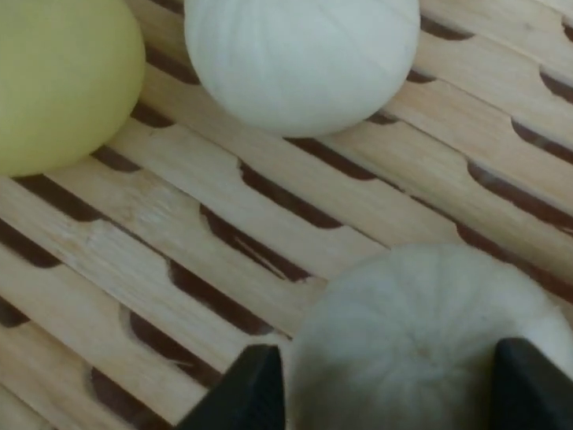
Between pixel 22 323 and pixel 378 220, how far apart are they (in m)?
0.090

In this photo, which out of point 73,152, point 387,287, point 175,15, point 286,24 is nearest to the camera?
point 387,287

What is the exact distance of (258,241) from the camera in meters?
0.175

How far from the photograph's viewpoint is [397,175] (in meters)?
0.174

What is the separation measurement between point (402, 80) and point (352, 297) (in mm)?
66

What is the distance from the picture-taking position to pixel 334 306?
12.4 centimetres

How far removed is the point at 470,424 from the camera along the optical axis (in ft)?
0.354

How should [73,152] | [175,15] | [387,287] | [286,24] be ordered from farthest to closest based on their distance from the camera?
[175,15] → [73,152] → [286,24] → [387,287]

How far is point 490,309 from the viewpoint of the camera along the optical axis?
0.116 metres

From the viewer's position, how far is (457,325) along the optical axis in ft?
0.376

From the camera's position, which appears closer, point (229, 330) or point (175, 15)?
point (229, 330)

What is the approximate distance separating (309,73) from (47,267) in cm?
8.2

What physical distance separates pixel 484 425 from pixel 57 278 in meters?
0.114

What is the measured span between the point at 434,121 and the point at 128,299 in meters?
0.086

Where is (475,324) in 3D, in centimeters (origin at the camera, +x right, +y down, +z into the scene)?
(3.1, 1.8, 11.4)

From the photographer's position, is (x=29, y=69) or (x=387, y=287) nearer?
(x=387, y=287)

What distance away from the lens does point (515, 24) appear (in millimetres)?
179

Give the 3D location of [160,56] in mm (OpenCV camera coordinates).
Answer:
(-33, -42, 195)

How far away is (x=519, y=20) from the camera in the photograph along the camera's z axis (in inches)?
7.03

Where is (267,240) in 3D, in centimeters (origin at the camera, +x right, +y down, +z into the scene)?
(-0.5, 0.6, 17.4)

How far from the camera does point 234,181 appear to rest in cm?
18.1

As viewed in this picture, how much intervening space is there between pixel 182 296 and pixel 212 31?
2.44 inches

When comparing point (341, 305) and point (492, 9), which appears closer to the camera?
point (341, 305)
